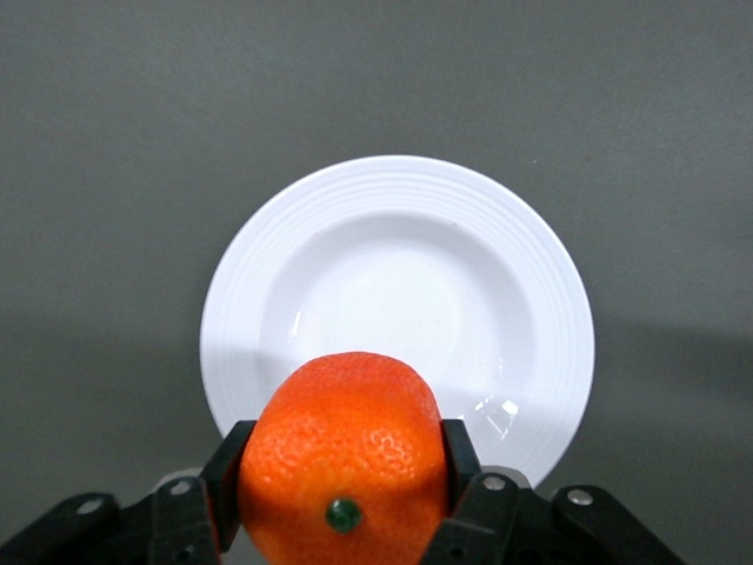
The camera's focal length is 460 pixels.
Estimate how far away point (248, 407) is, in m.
0.264
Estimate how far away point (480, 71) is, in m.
0.269
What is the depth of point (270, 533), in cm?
12.2
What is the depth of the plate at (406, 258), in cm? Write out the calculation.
Actual size ≈ 21.4 cm
Opposite edges: (213, 277), (593, 340)
Size in the image = √((593 − 213)² + (340 − 277)²) = 385 px
Distance from the camera = focal length × actual size ÷ size in the image = 460 × 21.4 ÷ 385 = 25.6 cm
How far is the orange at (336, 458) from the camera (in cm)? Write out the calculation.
Actual size ≈ 5.8 cm
Opposite edges: (242, 458), (444, 458)
Size in the image = 444 − 242 = 202 px
Distance from the camera = focal length × actual size ÷ size in the image = 460 × 5.8 ÷ 202 = 13.2 cm
